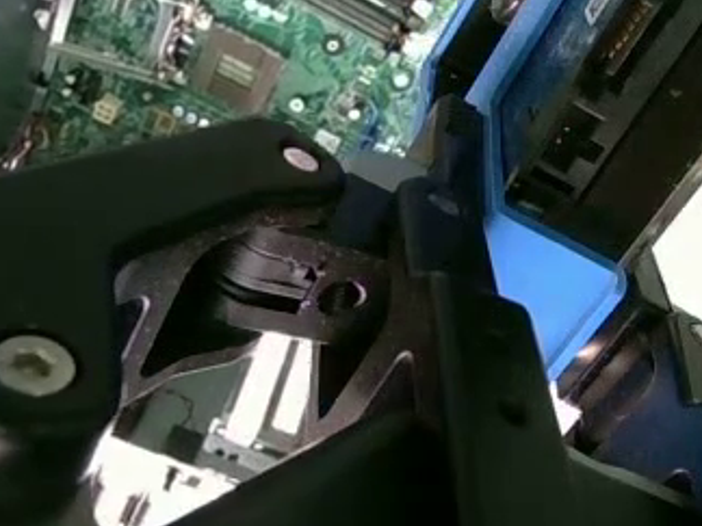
which of pixel <512, 356> and pixel <1, 124> does the camera see from farther away

pixel <1, 124>

How far is pixel <317, 53> located from pixel <471, 297>?

37.0 cm

What's farther from the viewpoint: pixel <443, 332> or pixel <239, 340>?

pixel <239, 340>

Depth-wise, pixel <471, 297> or pixel <317, 53>: which comes first?

pixel <471, 297>

distance from camera to pixel <165, 299>?

9.8 cm

